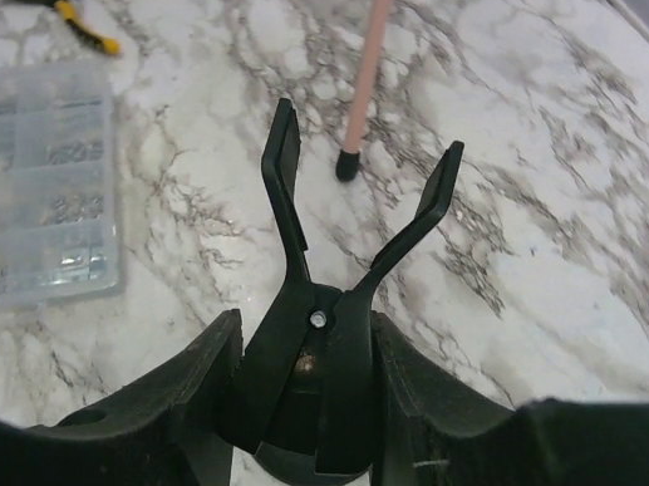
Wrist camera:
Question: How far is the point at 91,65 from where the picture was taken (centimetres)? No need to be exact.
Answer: 41 cm

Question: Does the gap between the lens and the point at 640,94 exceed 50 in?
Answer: no

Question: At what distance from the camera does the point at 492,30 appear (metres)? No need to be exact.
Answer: 0.51 m

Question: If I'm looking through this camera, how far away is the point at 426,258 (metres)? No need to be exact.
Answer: 0.40 m

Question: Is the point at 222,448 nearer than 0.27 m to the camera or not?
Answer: yes

